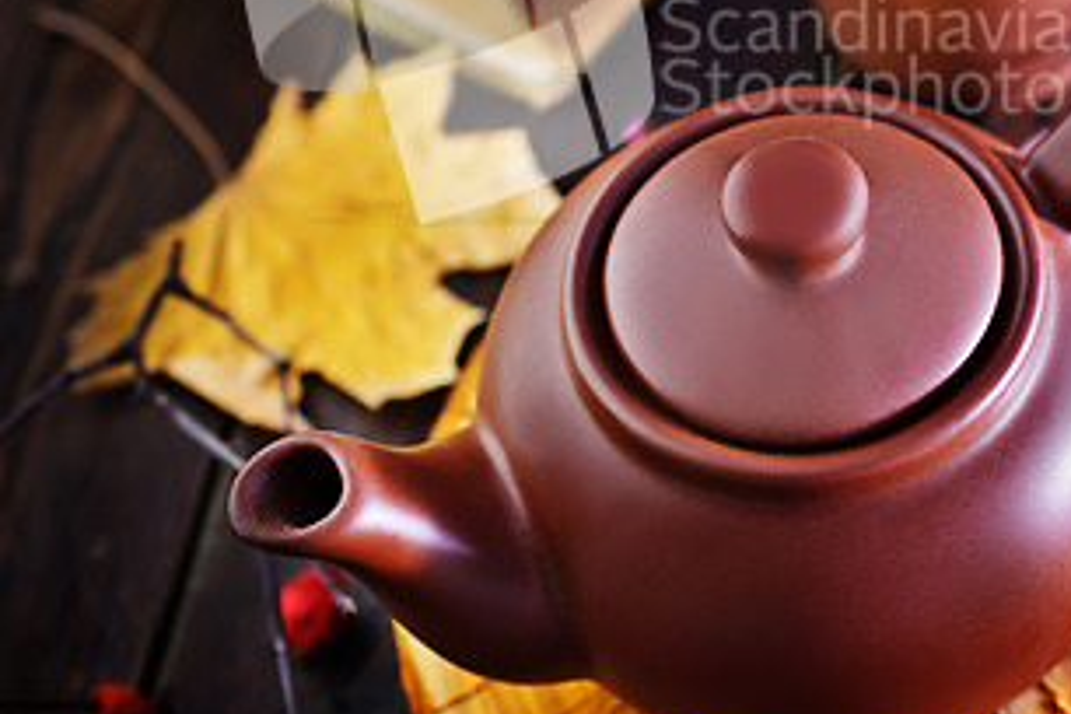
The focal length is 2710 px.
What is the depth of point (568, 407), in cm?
49.9
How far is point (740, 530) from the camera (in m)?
0.48
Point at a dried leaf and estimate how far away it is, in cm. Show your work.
Position in the image: (330, 253)
Edges: (75, 358), (530, 152)
Apparent size = sqrt((530 - 75)^2 + (358 - 152)^2) = 499 px
Actual size: about 12.3 cm
Depth = focal length * actual size / apparent size = 2710 * 12.3 / 499 = 66.8 cm
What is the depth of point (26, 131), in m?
0.73
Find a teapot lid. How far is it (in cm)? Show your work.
Position in the image: (803, 278)
Edges: (607, 313), (999, 243)
Apparent size = sqrt((999 - 607)^2 + (313 - 243)^2) = 398 px
Actual size: about 7.1 cm
Depth = focal length * actual size / apparent size = 2710 * 7.1 / 398 = 48.3 cm
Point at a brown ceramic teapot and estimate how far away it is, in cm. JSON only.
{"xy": [810, 418], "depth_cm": 47.6}
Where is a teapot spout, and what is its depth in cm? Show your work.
Position in the image: (418, 544)
Edges: (260, 453), (586, 663)
Apparent size = sqrt((586 - 260)^2 + (663 - 453)^2) = 388 px
Actual size: about 7.0 cm
Depth = focal length * actual size / apparent size = 2710 * 7.0 / 388 = 48.9 cm
